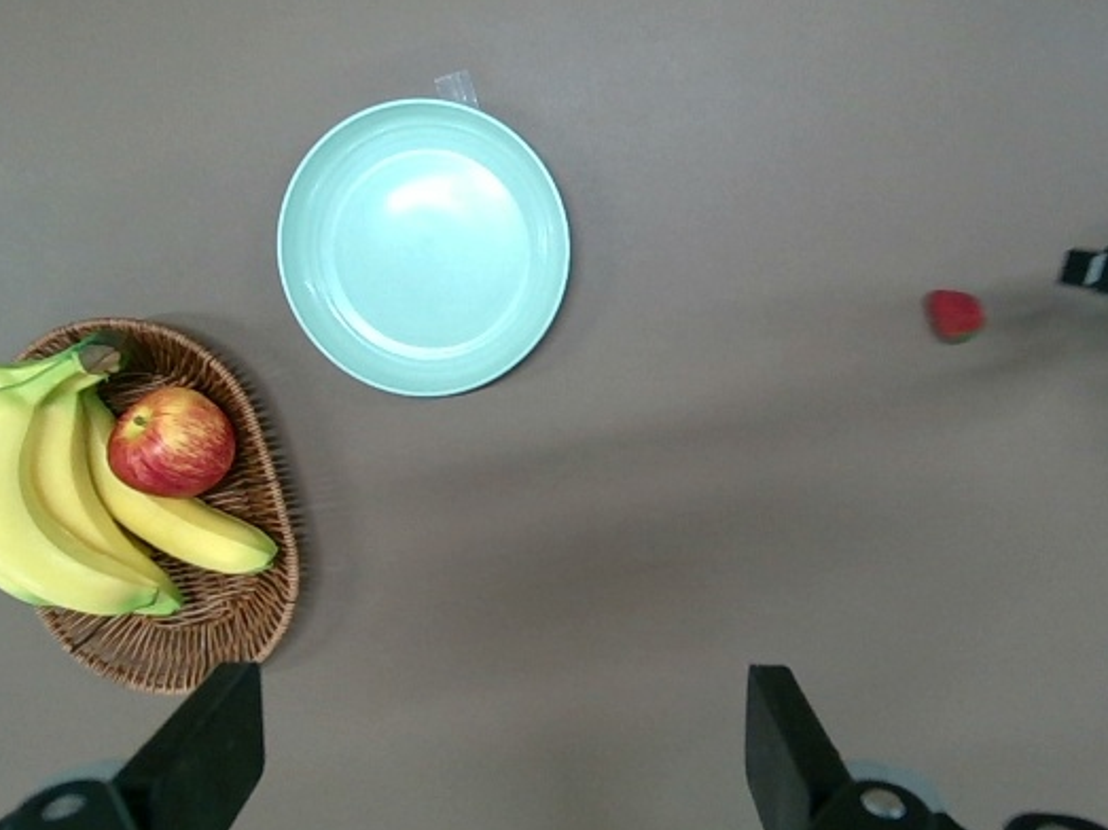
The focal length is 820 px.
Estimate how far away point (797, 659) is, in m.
0.61
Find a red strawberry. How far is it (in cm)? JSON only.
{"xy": [956, 314], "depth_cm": 55.5}
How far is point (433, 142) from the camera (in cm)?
55.7
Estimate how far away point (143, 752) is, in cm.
11.7
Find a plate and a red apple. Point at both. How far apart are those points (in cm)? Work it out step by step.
Plate: at (422, 219), depth ≈ 56.6 cm
Red apple: at (174, 441), depth ≈ 53.0 cm
Gap in the image plane ≈ 21.6 cm
Depth gap = 56.6 - 53.0 = 3.6 cm
Straight-line distance = sqrt(gap in the image plane^2 + depth gap^2) = sqrt(21.6^2 + 3.6^2) = 21.9 cm
